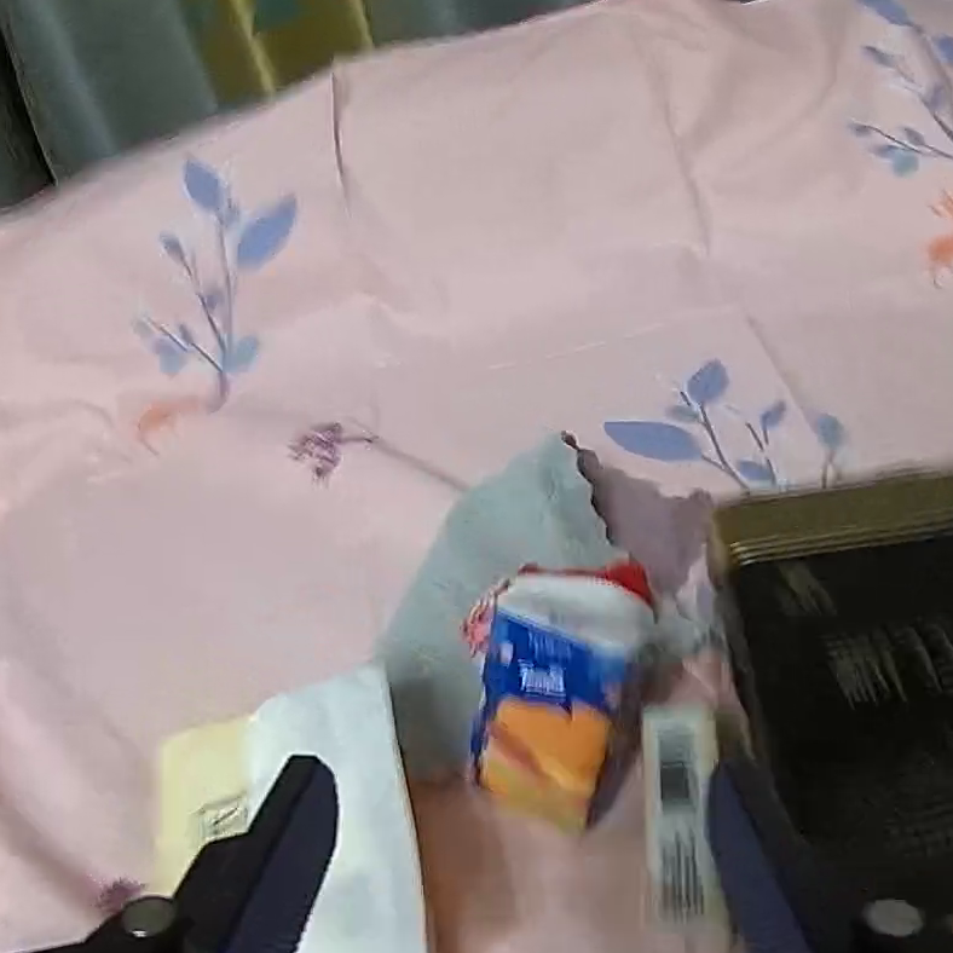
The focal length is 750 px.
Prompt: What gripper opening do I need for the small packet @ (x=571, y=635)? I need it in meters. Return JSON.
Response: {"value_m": 0.052}

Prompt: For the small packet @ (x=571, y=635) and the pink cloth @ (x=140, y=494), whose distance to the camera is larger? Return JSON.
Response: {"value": "pink cloth"}

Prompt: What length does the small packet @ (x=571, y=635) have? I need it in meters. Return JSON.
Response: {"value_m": 0.091}

